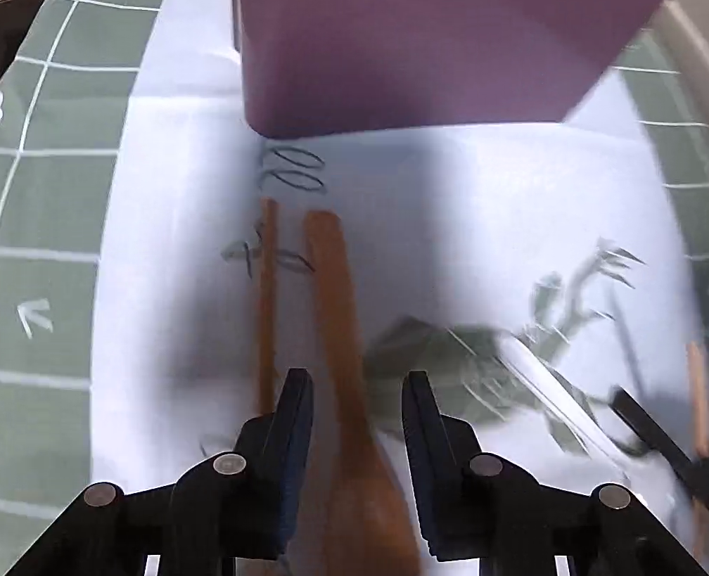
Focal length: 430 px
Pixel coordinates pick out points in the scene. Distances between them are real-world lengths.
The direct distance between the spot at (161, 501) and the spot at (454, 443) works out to 6.3 cm.
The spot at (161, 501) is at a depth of 7.3 cm.
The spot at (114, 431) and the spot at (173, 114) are 13.0 cm apart.
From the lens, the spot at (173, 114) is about 16.4 cm away.
